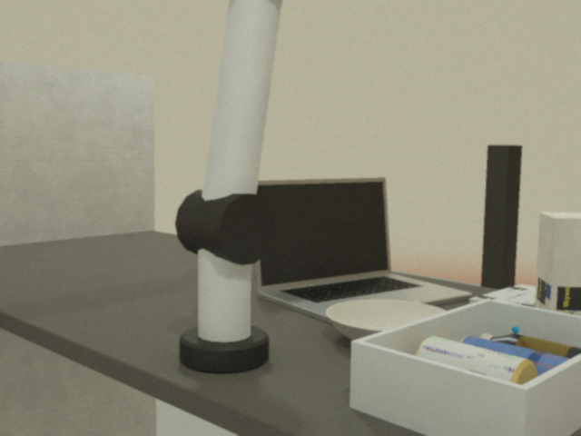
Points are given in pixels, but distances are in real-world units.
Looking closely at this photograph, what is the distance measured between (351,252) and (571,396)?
0.739 meters

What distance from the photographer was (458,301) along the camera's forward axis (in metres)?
1.252

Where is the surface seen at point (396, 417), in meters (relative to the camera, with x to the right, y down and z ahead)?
(0.110, 0.207, 0.706)

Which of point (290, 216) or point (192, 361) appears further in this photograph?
point (290, 216)

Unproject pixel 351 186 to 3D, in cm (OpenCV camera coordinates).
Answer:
(12.6, -6.5, 139.9)

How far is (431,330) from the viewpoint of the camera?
0.842 metres

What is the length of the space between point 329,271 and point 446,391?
70.6cm

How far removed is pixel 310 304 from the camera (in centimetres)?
116.7

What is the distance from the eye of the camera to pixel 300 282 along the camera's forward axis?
4.324 feet

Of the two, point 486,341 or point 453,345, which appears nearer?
point 453,345

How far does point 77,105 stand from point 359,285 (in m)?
1.067

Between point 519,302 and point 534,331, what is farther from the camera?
point 519,302

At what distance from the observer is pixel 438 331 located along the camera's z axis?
854 mm

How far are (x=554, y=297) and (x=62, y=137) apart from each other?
1.461 metres

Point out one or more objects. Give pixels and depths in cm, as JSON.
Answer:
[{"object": "laptop", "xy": [334, 248], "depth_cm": 136.9}]

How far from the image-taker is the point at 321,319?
3.625 ft

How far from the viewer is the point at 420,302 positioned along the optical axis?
119.9 cm

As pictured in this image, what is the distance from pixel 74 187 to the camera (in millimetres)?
1957
